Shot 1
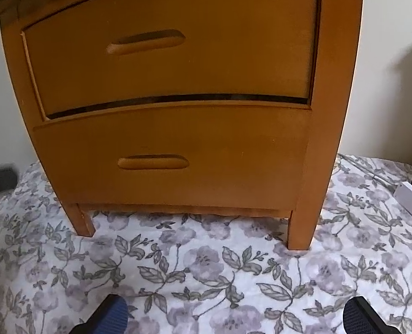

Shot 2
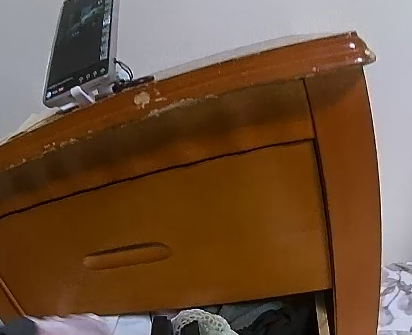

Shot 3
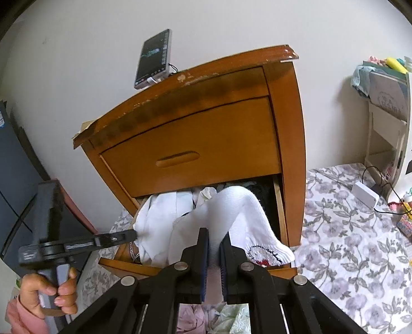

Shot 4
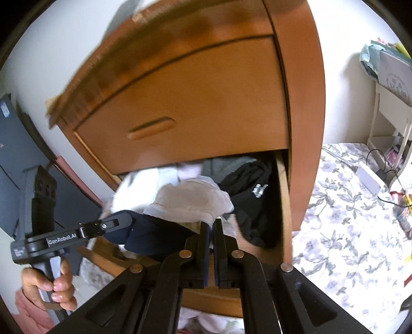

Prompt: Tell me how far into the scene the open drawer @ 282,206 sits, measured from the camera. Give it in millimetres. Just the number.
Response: 186

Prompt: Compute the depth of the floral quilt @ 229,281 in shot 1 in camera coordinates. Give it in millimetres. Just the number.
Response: 379

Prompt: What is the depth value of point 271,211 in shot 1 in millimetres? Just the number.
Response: 390

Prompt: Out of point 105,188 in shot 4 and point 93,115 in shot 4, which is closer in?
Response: point 93,115 in shot 4

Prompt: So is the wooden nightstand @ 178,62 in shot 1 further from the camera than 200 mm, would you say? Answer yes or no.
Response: Yes

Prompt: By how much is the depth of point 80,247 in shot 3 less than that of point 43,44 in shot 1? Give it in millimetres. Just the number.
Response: 150

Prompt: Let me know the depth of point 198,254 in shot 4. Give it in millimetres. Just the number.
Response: 82

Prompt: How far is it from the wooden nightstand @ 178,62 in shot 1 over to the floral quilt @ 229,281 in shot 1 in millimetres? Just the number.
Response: 326

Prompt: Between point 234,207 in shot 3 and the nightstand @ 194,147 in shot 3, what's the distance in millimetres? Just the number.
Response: 215

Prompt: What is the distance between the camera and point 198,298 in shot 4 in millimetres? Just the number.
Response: 117

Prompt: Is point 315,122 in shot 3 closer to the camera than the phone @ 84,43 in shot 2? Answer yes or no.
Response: No

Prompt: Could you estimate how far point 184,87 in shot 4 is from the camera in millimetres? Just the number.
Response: 156

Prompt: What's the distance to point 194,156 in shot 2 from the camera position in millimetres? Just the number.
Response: 273

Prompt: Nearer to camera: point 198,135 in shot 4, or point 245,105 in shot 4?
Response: point 245,105 in shot 4

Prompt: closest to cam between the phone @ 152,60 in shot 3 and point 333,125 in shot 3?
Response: phone @ 152,60 in shot 3

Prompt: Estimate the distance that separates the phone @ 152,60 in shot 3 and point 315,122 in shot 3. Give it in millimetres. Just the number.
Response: 584

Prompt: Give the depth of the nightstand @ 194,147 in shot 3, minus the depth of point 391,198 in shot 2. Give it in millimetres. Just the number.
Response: -321

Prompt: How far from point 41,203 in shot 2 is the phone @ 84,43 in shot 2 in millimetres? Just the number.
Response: 164

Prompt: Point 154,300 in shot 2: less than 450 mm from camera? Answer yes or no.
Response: Yes

